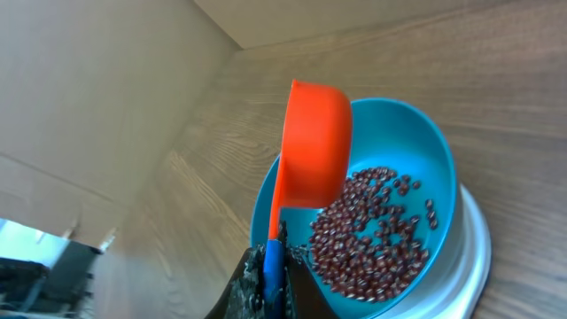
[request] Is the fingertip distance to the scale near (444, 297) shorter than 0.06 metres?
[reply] nope
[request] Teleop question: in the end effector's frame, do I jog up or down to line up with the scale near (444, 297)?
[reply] down
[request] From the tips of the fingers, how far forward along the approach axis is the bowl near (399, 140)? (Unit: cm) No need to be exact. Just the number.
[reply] 15
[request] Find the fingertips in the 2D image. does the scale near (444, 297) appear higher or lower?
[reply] lower
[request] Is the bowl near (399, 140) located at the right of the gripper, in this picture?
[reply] yep
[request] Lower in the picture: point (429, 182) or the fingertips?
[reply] the fingertips
